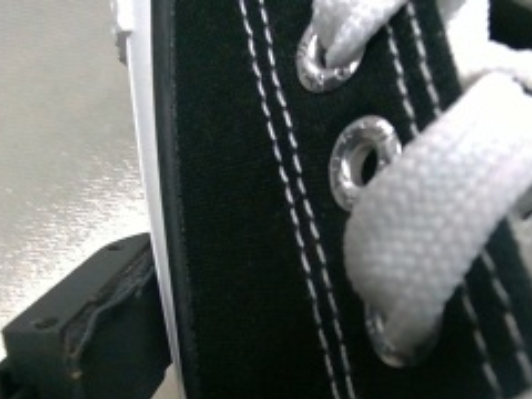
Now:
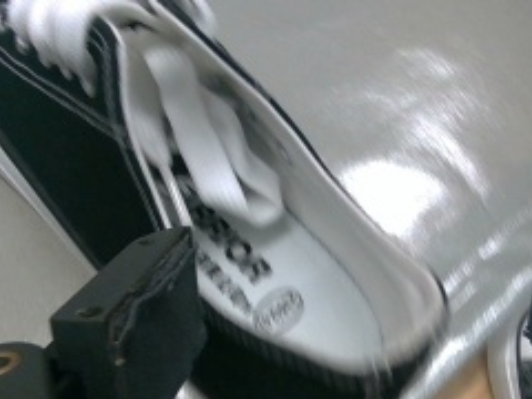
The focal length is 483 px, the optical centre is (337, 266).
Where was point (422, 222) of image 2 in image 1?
hidden
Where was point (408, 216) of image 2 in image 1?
hidden
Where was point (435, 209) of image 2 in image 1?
hidden
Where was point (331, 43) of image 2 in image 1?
out of view
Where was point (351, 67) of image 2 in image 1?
out of view
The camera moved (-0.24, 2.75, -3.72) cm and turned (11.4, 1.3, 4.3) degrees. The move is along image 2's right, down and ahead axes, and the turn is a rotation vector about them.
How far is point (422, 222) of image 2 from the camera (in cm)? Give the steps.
Same point in image 1: hidden, so can't triangulate
Depth by eye ≈ 41.7 cm
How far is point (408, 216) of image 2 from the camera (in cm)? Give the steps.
Same point in image 1: hidden, so can't triangulate
Depth by eye ≈ 41.6 cm
